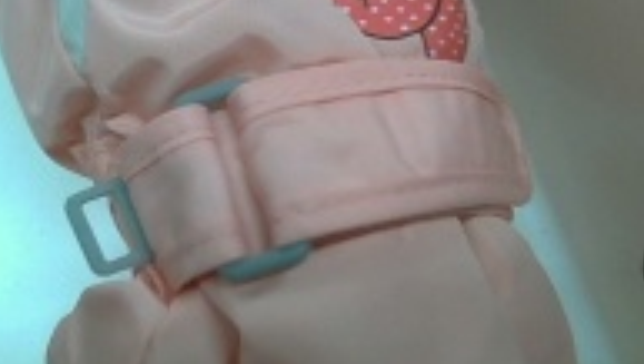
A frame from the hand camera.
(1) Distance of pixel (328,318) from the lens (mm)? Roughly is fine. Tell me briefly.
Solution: Pixel (328,318) sits about 88mm away.
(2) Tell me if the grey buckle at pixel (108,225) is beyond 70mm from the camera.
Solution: Yes.
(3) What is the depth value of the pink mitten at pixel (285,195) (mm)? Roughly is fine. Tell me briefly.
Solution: The pink mitten at pixel (285,195) sits about 89mm away.
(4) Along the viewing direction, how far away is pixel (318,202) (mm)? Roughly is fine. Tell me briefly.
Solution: Its depth is about 89mm.
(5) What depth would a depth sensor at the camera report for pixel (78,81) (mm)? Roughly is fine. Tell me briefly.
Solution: It's 97mm away.
